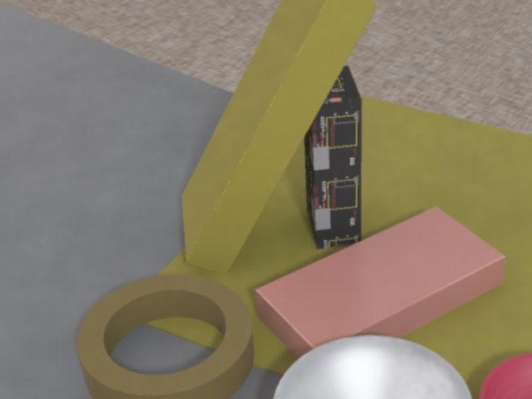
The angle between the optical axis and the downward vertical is 55 deg.
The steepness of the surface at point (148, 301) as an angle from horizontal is 90 deg.
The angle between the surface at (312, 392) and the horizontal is 46 deg.
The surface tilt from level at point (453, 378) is 68 deg.
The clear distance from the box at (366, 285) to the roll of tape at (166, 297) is 1 centimeter.
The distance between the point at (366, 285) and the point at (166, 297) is 13 centimeters.
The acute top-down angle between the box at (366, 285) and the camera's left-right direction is 32 deg.
